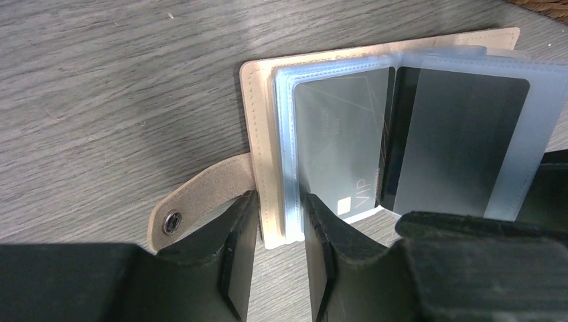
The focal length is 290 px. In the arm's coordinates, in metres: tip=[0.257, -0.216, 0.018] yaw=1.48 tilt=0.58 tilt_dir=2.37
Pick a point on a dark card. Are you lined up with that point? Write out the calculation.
Dark card: at (462, 144)
Going straight down, the gripper lands at: (277, 197)
Error right in the picture ≈ 0.076 m
Error up in the picture ≈ 0.031 m
Picture right, in the arm's axes = (cos(yaw), sin(yaw)) = (cos(1.48), sin(1.48)) = (0.091, 0.996)
Picture up, in the arm's axes = (-sin(yaw), cos(yaw)) = (-0.996, 0.091)
Move = error right × picture right + error up × picture up = 0.076 × (0.091, 0.996) + 0.031 × (-0.996, 0.091) = (-0.024, 0.079) m
New position = tip + move = (0.257, -0.216) + (-0.024, 0.079) = (0.233, -0.137) m
Distance to move = √((-0.024)² + 0.079²) = 0.083 m
Lined up (within 0.02 m)? 0.083 ≥ 0.02, so no
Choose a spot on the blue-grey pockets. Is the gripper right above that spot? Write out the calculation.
Blue-grey pockets: at (285, 134)
Going straight down, the gripper lands at: (277, 197)
Error right in the picture ≈ 0.002 m
Error up in the picture ≈ 0.035 m
Picture right, in the arm's axes = (cos(yaw), sin(yaw)) = (cos(1.48), sin(1.48)) = (0.091, 0.996)
Picture up, in the arm's axes = (-sin(yaw), cos(yaw)) = (-0.996, 0.091)
Move = error right × picture right + error up × picture up = 0.002 × (0.091, 0.996) + 0.035 × (-0.996, 0.091) = (-0.035, 0.005) m
New position = tip + move = (0.257, -0.216) + (-0.035, 0.005) = (0.222, -0.211) m
Distance to move = √((-0.035)² + 0.005²) = 0.035 m
Lined up (within 0.02 m)? 0.035 ≥ 0.02, so no
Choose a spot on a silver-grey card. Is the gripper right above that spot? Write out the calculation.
Silver-grey card: at (335, 147)
Going straight down, the gripper lands at: (277, 197)
Error right in the picture ≈ 0.029 m
Error up in the picture ≈ 0.025 m
Picture right, in the arm's axes = (cos(yaw), sin(yaw)) = (cos(1.48), sin(1.48)) = (0.091, 0.996)
Picture up, in the arm's axes = (-sin(yaw), cos(yaw)) = (-0.996, 0.091)
Move = error right × picture right + error up × picture up = 0.029 × (0.091, 0.996) + 0.025 × (-0.996, 0.091) = (-0.022, 0.031) m
New position = tip + move = (0.257, -0.216) + (-0.022, 0.031) = (0.235, -0.185) m
Distance to move = √((-0.022)² + 0.031²) = 0.038 m
Lined up (within 0.02 m)? 0.038 ≥ 0.02, so no
